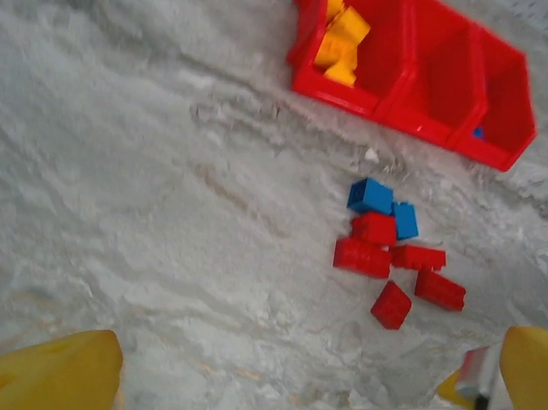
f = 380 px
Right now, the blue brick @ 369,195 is 34.0 cm from the gripper tips.
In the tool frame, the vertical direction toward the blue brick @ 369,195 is down.
